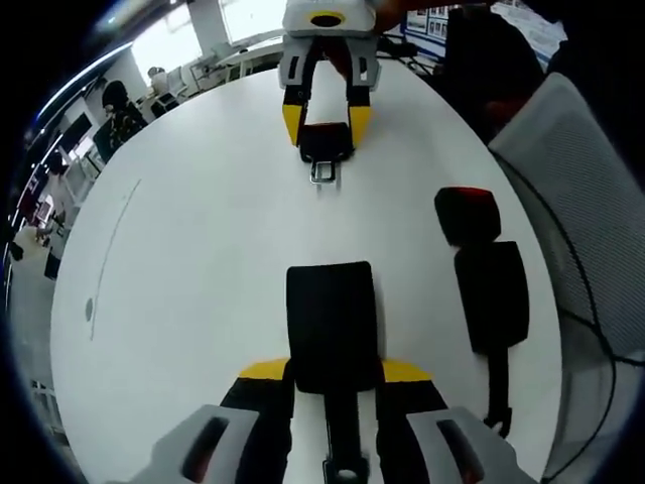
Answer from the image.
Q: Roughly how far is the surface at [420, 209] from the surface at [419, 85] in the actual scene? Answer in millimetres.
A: 327
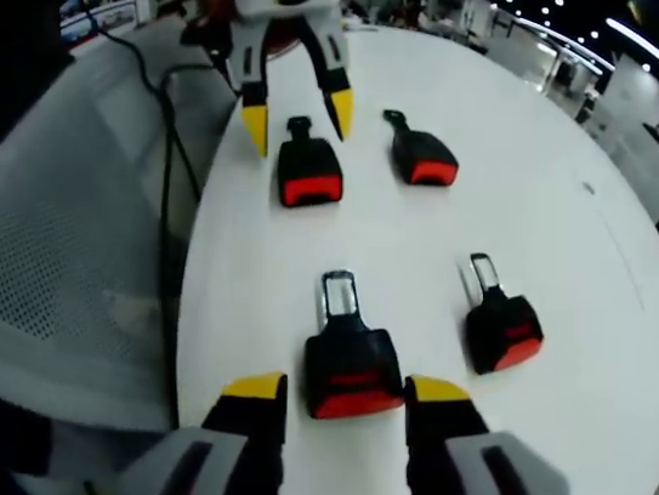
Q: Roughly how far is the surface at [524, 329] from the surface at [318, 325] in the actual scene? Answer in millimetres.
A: 132
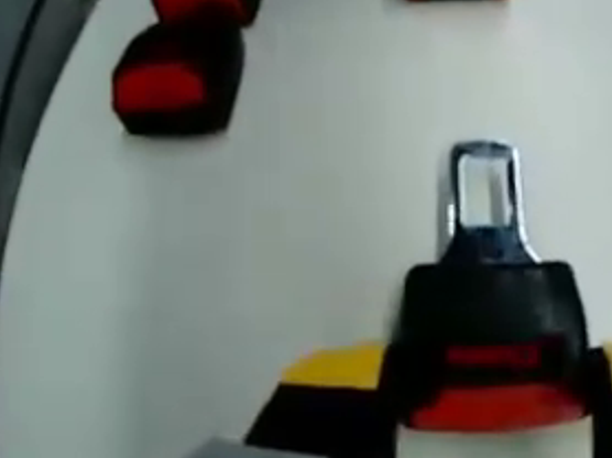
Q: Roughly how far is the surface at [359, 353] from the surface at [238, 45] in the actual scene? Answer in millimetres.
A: 131
